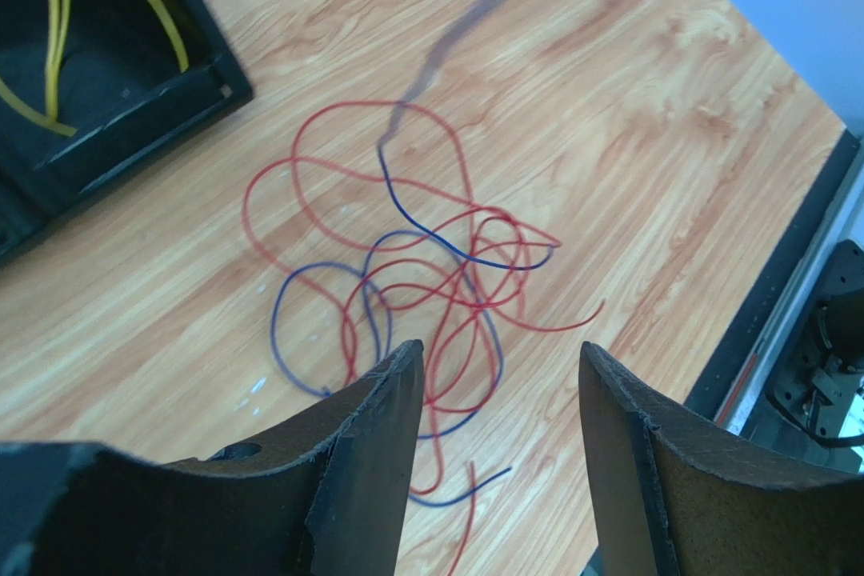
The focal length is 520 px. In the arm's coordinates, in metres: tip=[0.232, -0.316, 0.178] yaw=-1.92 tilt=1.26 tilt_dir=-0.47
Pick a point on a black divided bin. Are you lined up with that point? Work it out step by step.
Black divided bin: at (134, 105)
Spot straight below the gripper: (399, 423)
Gap right in the picture: about -0.150 m
Gap up in the picture: about 0.136 m
Picture right, in the arm's axes = (cos(yaw), sin(yaw)) = (cos(-1.92), sin(-1.92)) = (-0.342, -0.940)
Picture up, in the arm's axes = (-sin(yaw), cos(yaw)) = (0.940, -0.342)
Move = gap right * picture right + gap up * picture up = -0.150 * (-0.342, -0.940) + 0.136 * (0.940, -0.342) = (0.179, 0.094) m
Goal = tip + move = (0.232, -0.316) + (0.179, 0.094) = (0.411, -0.222) m
Distance to move = sqrt(0.179^2 + 0.094^2) = 0.202 m
Lined up (within 0.02 m)? 0.202 >= 0.02, so no
